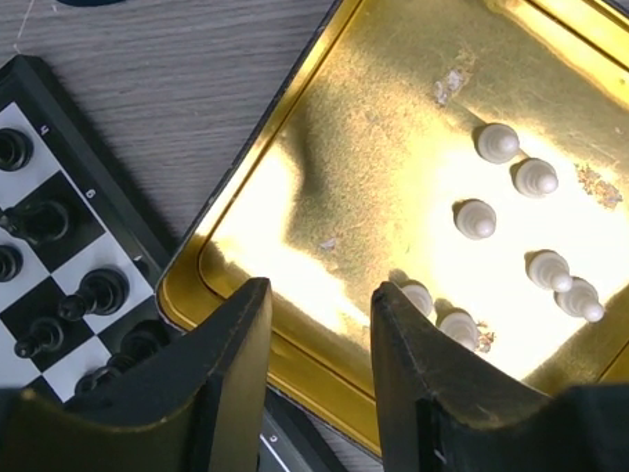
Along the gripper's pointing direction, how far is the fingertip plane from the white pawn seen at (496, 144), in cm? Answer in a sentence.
The forward offset of the white pawn seen at (496, 144) from the gripper's fingertips along the gripper's pointing direction is 9.1 centimeters.

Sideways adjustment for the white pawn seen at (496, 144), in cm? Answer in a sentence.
Centering the tool tip on the white pawn seen at (496, 144) calls for a sideways translation of 6.9 centimeters right.

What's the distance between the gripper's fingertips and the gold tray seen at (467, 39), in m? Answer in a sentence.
The gold tray seen at (467, 39) lies roughly 0.136 meters from the fingertips.

